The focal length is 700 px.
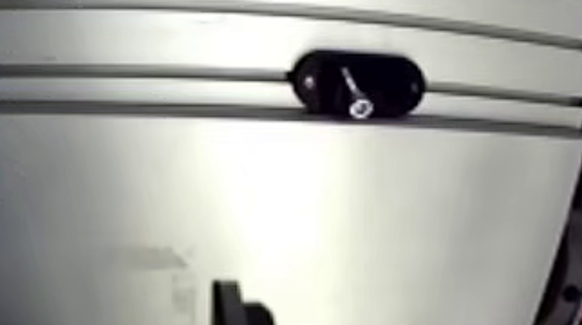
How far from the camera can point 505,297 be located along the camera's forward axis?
0.62 metres

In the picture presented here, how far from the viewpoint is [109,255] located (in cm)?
52.0

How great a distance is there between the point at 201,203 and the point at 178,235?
0.106 ft

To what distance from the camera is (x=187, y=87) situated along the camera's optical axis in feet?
1.64

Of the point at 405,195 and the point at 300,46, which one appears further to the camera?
the point at 405,195

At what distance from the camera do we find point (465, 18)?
1.720 ft

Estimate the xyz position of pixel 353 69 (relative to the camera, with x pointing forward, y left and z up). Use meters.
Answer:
(0.506, -0.046, 0.068)

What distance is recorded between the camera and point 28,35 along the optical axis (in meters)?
0.46

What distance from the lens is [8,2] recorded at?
0.45 m

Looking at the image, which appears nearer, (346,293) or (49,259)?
(49,259)

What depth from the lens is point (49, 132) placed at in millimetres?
474

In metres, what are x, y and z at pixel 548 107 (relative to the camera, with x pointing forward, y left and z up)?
(0.571, -0.225, 0.050)

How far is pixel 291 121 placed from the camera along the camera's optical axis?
1.682 ft

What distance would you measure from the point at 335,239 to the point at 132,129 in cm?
18.5

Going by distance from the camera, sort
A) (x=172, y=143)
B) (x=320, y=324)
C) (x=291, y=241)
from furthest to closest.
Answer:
(x=320, y=324) → (x=291, y=241) → (x=172, y=143)

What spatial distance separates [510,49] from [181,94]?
0.27 m

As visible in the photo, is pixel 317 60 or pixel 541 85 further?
pixel 541 85

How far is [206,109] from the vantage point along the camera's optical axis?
50.3 centimetres

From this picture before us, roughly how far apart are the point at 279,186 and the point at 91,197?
14.2 centimetres

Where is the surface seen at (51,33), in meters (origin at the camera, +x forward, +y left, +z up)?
(0.460, 0.165, 0.093)

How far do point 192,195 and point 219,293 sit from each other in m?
0.36

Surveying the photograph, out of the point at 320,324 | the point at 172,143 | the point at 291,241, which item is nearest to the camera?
the point at 172,143

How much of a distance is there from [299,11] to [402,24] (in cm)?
8.1
